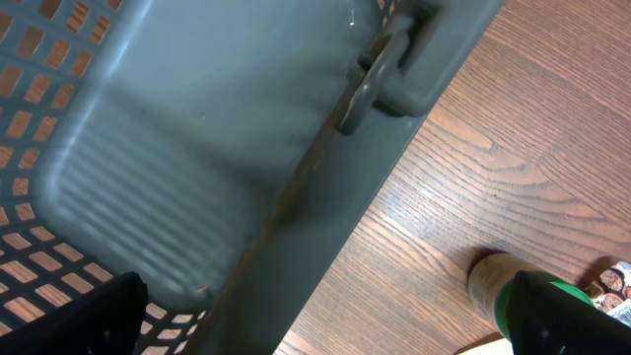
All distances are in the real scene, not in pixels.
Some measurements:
Q1. What is the distance between point (485, 262) and point (426, 238), measured point to point? No need to be exact.
A1. 2 in

Q2. At what distance from the camera does point (466, 187) appear? No need to be exact.
A2. 13 in

Q3. From point (466, 187), how far is point (73, 74)? No need to be exact.
A3. 16 in

Q4. distance from camera to point (578, 24)? No need to be exact.
A4. 12 in

Q5. At what distance from the camera does point (426, 238) appear? No need to be exact.
A5. 13 in

Q6. What's the distance from my viewpoint to point (485, 262)? No need to be exact.
A6. 12 in

Q7. What distance is point (572, 124) from the camera at? No need to be exact.
A7. 12 in

Q8. Point (515, 29) is less than 21 in from camera, true?
A8. yep

